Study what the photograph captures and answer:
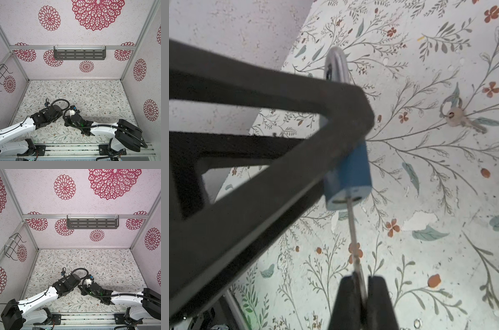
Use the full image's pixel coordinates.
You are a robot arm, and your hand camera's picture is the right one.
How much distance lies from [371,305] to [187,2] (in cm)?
59.0

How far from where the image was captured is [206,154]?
0.124m

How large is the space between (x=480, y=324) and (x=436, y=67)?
0.209 m

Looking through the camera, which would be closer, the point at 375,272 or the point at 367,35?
the point at 375,272

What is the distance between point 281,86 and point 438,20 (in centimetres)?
27.3

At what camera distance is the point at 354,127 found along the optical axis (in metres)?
0.090

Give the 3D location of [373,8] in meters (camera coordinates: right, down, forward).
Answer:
(0.060, -0.216, 0.387)

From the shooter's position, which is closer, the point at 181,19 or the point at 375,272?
the point at 375,272

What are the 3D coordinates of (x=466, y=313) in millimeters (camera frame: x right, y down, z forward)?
(89, 92, 189)

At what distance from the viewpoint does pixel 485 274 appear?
0.611ft

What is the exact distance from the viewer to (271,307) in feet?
1.101

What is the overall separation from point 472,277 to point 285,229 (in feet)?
0.474

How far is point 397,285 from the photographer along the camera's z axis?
0.231 meters

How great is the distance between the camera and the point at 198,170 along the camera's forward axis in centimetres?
12.2

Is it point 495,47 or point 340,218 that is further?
point 340,218

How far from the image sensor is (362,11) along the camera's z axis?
0.405 metres

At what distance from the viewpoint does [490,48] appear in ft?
0.756
